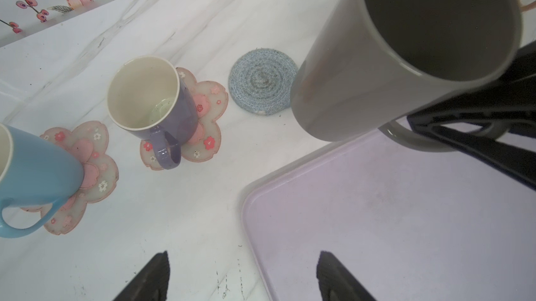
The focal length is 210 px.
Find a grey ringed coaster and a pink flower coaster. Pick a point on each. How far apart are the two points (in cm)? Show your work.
Grey ringed coaster: at (260, 86), depth ~ 31.8 cm
Pink flower coaster: at (97, 163), depth ~ 31.5 cm
Offset across the image ~ 26.3 cm
Depth offset = 31.8 - 31.5 = 0.3 cm
Total distance = sqrt(offset across the image**2 + depth offset**2) = sqrt(26.3**2 + 0.3**2) = 26.3 cm
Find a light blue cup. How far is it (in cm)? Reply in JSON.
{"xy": [24, 170], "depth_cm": 22.3}
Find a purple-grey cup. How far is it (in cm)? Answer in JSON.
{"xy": [156, 106], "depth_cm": 31.8}
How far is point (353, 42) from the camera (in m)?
0.10
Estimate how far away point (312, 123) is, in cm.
18.1
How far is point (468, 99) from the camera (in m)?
0.11
